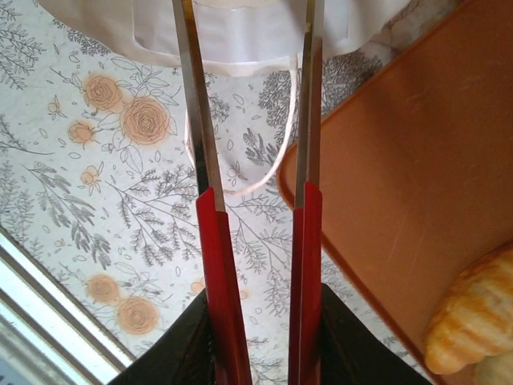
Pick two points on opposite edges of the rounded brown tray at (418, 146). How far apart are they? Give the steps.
Actual size ~ 28.9 cm
Opposite edges: (416, 43), (416, 357)
Size in the image = 357 - 43 = 314 px
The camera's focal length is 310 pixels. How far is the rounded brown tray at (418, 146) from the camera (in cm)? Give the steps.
Depth = focal length * actual size / size in the image = 310 * 28.9 / 314 = 28.5 cm
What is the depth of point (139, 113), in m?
0.260
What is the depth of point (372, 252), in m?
0.285
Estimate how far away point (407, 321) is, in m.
0.300
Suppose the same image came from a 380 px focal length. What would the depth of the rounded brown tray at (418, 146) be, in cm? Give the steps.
Depth = focal length * actual size / size in the image = 380 * 28.9 / 314 = 35.0 cm
